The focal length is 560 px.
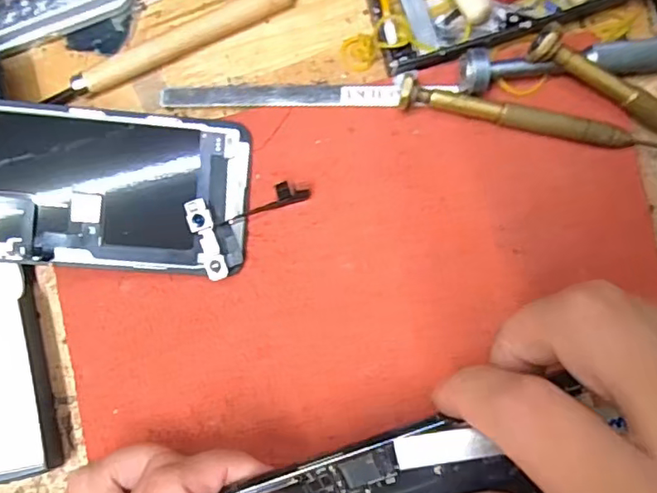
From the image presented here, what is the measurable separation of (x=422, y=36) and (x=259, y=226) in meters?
0.106

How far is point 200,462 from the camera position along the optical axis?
0.185m

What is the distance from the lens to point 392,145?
9.84 inches

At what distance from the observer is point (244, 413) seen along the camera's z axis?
238mm

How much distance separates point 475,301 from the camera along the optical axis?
24.5cm

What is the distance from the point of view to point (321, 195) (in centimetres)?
24.8

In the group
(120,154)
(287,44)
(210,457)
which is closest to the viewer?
(210,457)

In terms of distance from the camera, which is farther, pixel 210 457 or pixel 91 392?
pixel 91 392

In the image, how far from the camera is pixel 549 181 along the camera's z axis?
24.8cm

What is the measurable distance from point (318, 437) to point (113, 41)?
0.669ft

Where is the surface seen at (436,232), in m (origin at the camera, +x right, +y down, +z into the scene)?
(0.044, -0.005, 0.247)

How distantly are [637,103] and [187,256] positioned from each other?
0.191 metres

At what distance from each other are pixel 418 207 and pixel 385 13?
8.2 cm

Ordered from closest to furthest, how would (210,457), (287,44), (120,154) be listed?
1. (210,457)
2. (120,154)
3. (287,44)

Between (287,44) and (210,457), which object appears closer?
(210,457)

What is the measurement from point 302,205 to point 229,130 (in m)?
0.046

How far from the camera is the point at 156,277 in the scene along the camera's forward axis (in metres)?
0.244

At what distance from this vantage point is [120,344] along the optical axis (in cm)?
24.1

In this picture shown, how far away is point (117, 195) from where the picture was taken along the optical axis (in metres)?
0.232

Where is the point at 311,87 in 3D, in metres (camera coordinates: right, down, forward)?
(-0.009, -0.069, 0.252)

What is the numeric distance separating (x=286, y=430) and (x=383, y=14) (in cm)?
18.2

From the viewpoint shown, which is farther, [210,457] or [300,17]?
[300,17]

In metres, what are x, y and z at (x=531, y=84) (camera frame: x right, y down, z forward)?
(0.082, -0.066, 0.251)
